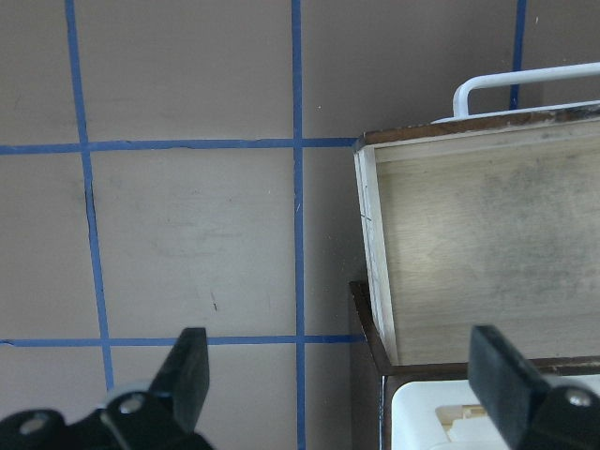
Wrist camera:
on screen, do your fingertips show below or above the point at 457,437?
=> The fingertips appear above the point at 457,437 in the picture.
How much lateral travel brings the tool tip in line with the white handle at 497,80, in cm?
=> Approximately 13 cm right.
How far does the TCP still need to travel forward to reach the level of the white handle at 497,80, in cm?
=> The white handle at 497,80: 21 cm.
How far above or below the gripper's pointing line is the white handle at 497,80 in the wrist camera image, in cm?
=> I'd say 11 cm up.
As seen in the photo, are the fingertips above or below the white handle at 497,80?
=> In the photo, the fingertips are below the white handle at 497,80.
